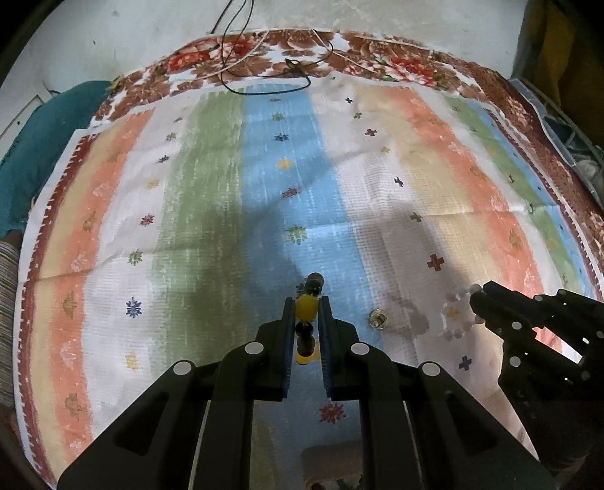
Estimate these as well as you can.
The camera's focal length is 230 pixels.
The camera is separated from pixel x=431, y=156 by 31.7 cm.
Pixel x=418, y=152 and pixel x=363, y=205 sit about 16.7 cm from each other.
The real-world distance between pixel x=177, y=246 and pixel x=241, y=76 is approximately 46.7 cm.
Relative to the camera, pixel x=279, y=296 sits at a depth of 21.1 cm.
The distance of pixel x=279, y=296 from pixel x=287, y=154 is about 19.5 cm.
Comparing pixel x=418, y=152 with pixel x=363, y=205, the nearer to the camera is pixel x=363, y=205.
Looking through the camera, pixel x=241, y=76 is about 43.7 cm away.
